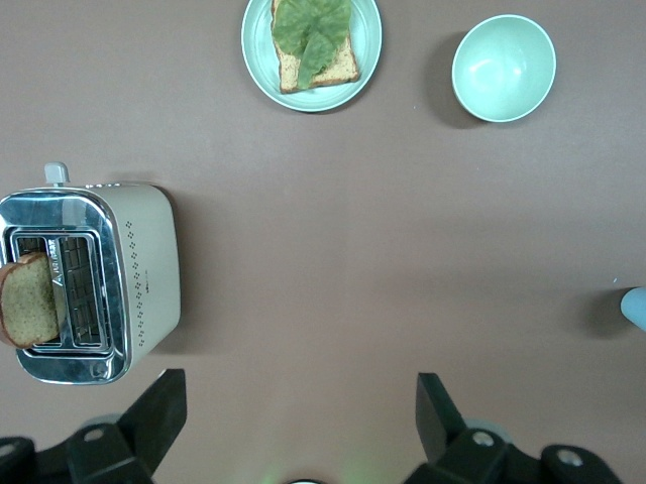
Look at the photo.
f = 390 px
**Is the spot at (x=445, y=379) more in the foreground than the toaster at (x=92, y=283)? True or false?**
False

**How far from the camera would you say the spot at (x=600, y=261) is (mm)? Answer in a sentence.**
In camera coordinates, the spot at (x=600, y=261) has a depth of 610 millimeters.

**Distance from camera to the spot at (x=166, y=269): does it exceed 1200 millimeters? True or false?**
False

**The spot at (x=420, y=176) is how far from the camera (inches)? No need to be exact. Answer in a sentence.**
Seen from the camera, the spot at (x=420, y=176) lies at a depth of 24 inches.

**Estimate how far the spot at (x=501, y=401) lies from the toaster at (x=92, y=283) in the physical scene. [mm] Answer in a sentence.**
A straight line from the toaster at (x=92, y=283) to the spot at (x=501, y=401) would be 662 millimeters long.

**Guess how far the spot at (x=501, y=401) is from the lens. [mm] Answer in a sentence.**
The spot at (x=501, y=401) lies at roughly 662 millimeters from the camera.

